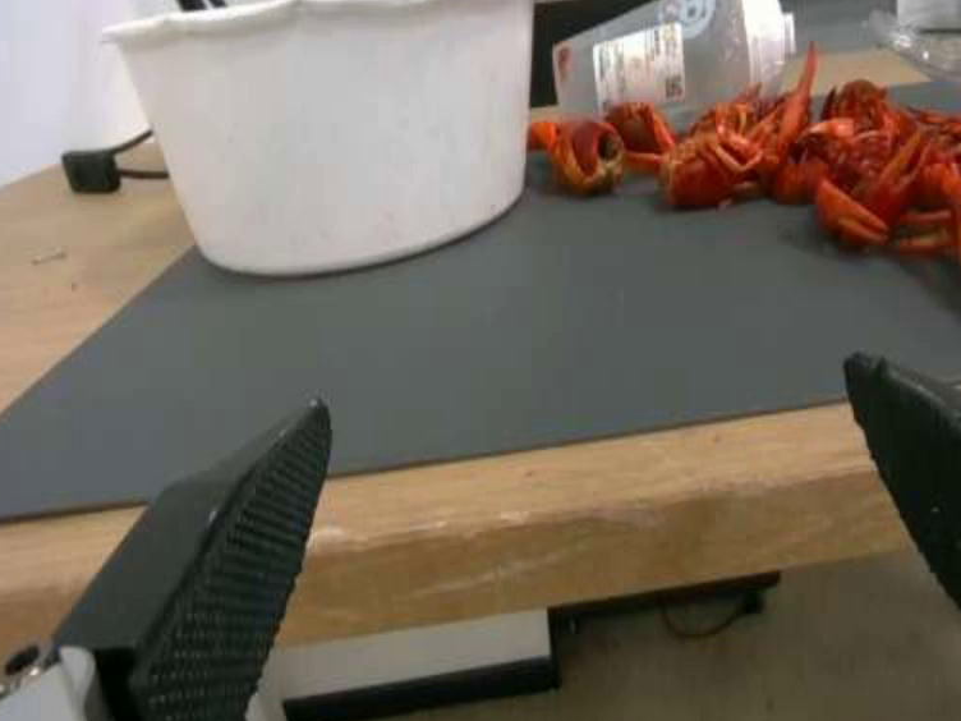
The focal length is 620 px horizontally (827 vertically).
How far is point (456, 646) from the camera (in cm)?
101.5
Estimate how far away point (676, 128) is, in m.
0.42
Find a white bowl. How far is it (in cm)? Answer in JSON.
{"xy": [338, 131], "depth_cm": 26.1}
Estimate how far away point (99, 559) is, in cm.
14.8
